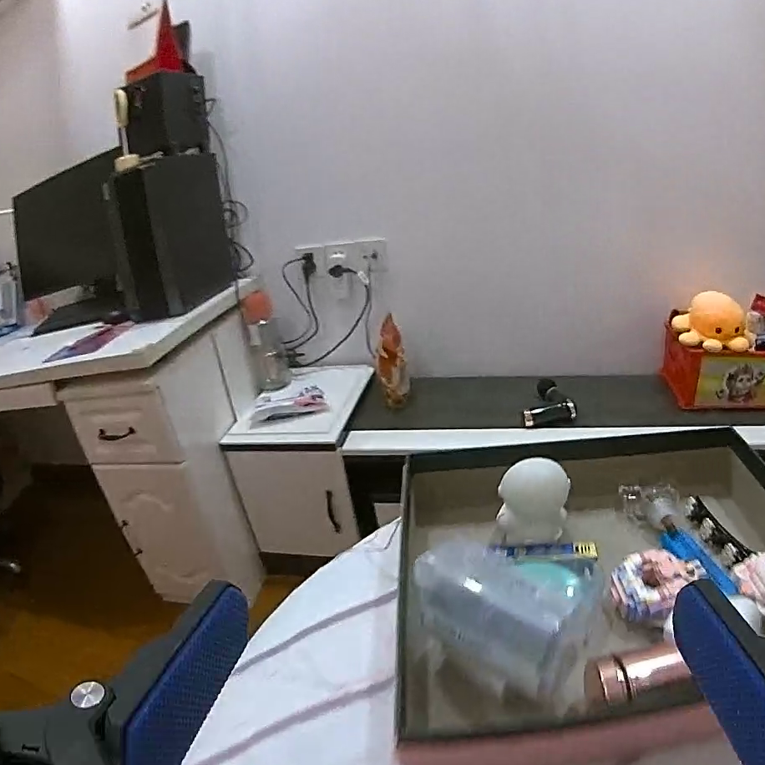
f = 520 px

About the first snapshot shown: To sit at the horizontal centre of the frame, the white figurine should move left.
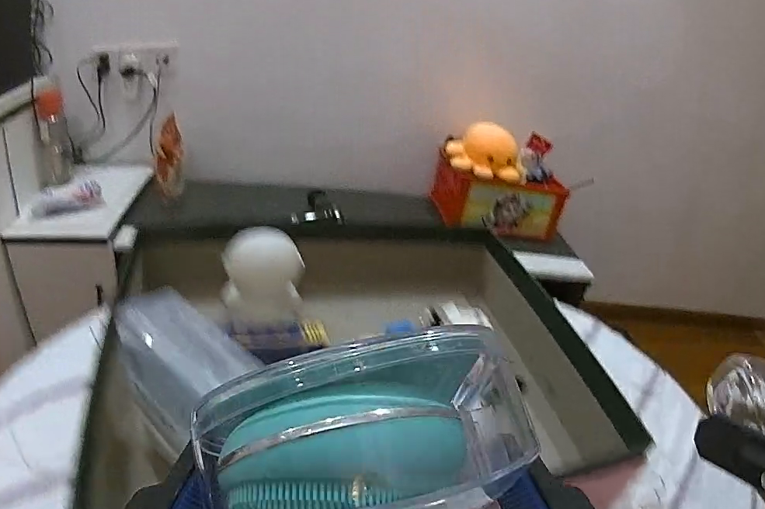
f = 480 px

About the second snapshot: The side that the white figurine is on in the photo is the left.
